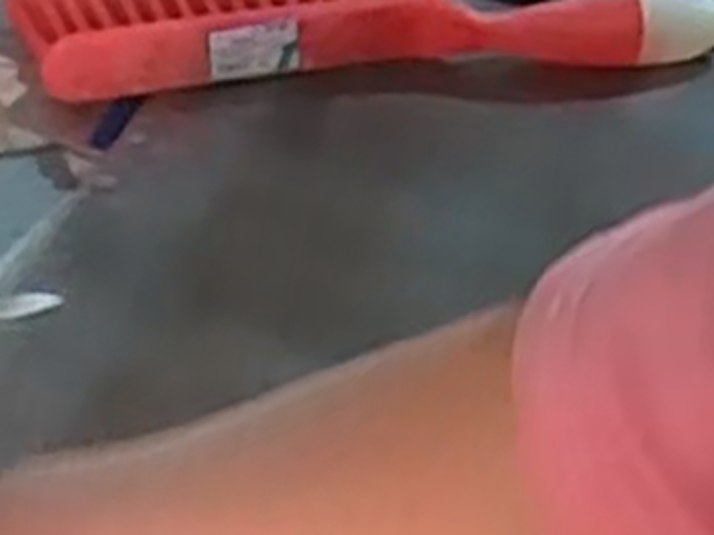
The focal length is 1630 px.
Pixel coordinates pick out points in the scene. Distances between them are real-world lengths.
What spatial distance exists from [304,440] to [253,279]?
0.243m

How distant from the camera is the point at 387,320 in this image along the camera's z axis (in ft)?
2.003

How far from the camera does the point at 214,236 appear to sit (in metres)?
0.639

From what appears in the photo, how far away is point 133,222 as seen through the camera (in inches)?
25.49

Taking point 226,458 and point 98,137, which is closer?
point 226,458

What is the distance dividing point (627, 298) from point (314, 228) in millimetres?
306

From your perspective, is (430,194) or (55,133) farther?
(55,133)

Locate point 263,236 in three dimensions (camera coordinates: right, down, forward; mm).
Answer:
(-37, -12, 637)

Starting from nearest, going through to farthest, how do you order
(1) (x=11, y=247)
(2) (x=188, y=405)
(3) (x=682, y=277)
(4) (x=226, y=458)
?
1. (3) (x=682, y=277)
2. (4) (x=226, y=458)
3. (2) (x=188, y=405)
4. (1) (x=11, y=247)

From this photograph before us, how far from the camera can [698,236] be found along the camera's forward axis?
338mm

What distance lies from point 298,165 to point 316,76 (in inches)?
2.33

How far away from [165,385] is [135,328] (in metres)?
0.029

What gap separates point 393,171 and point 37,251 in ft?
0.476

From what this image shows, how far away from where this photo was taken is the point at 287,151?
2.181 feet

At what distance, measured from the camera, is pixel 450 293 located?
24.17 inches

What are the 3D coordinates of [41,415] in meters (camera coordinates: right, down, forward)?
(-0.117, 0.055, 0.595)

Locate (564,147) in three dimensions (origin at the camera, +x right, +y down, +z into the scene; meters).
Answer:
(0.084, -0.049, 0.667)

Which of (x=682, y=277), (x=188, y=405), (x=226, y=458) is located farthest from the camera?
(x=188, y=405)

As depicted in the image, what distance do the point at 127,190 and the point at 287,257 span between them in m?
0.077

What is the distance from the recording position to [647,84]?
70.6cm

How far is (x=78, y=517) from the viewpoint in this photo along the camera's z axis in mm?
406

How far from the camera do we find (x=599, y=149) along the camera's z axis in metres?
0.663

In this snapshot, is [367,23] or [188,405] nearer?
[188,405]
